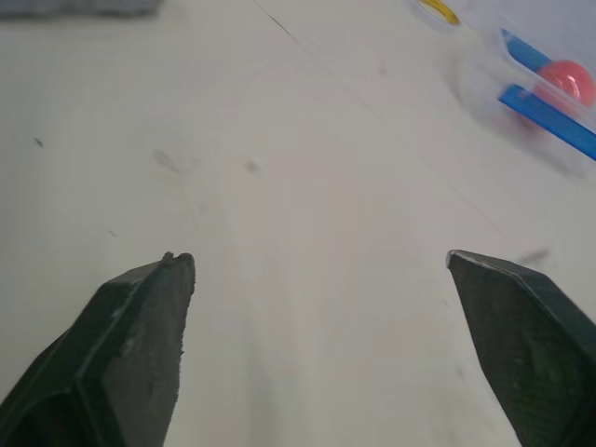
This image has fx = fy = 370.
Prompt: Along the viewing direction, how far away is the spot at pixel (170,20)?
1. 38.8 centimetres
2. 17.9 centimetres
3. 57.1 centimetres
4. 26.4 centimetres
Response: 4

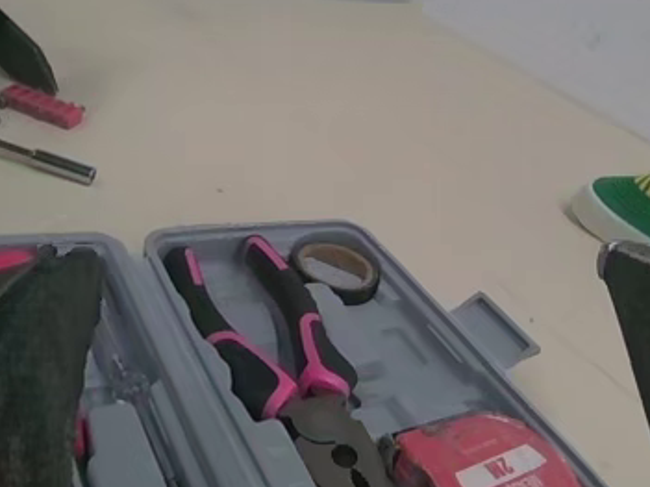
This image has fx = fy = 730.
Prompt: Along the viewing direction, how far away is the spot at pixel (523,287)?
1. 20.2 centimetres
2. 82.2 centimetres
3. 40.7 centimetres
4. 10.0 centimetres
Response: 3

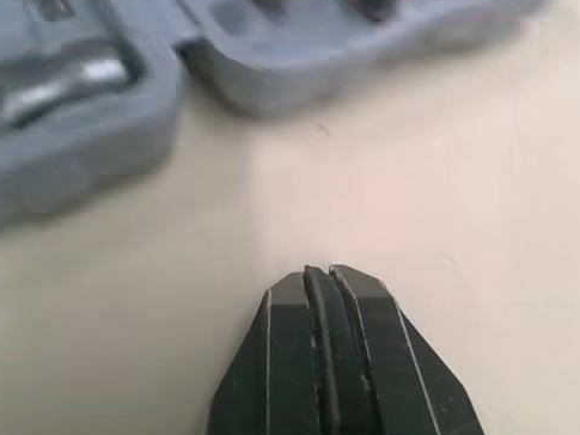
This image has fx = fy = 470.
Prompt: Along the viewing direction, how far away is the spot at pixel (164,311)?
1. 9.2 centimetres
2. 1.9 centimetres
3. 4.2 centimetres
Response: 1

